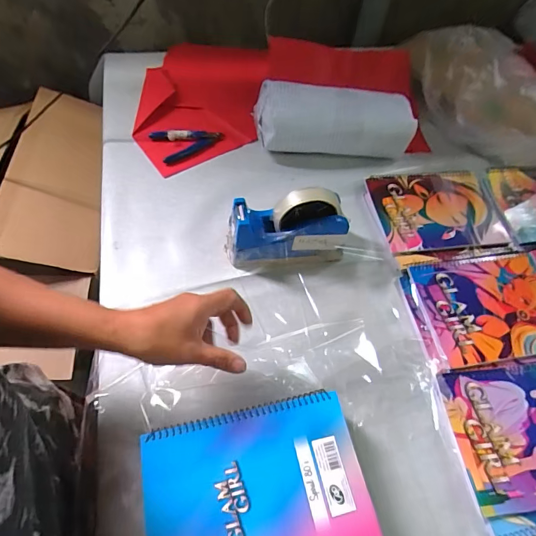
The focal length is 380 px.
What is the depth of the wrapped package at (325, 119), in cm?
64.4
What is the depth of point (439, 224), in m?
0.587
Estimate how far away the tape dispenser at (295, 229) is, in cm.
50.6
